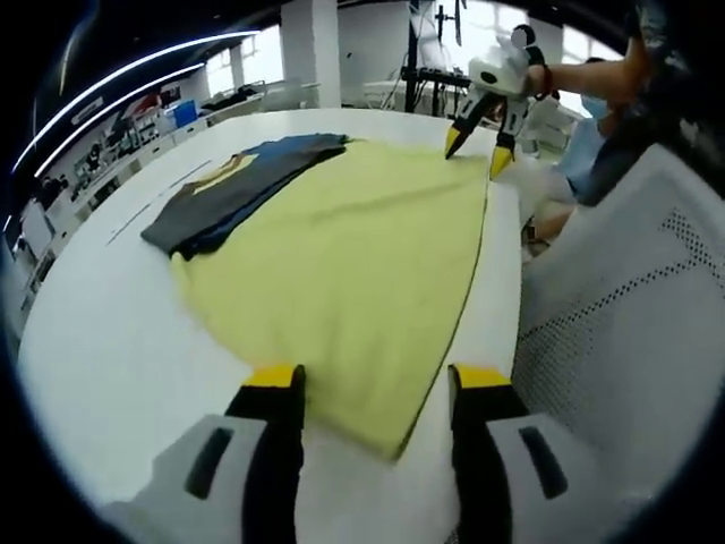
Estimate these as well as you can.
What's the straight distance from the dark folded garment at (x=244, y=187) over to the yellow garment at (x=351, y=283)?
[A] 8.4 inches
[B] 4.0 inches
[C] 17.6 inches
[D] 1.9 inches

A

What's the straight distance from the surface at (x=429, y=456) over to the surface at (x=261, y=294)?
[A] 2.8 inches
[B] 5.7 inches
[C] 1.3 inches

B

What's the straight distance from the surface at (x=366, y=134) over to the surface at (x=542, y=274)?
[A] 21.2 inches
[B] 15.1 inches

B

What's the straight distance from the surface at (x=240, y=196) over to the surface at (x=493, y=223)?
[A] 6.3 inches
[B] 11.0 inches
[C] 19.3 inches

B

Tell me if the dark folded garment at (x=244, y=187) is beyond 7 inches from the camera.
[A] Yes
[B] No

A

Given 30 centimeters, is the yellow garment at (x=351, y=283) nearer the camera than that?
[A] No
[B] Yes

B

